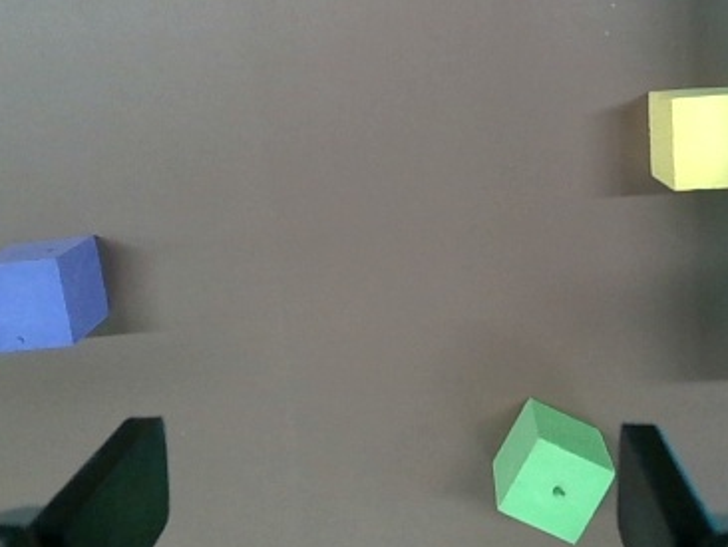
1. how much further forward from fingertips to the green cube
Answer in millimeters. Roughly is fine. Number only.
333
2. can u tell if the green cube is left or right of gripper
right
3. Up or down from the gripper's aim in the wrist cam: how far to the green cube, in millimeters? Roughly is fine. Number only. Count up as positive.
-189
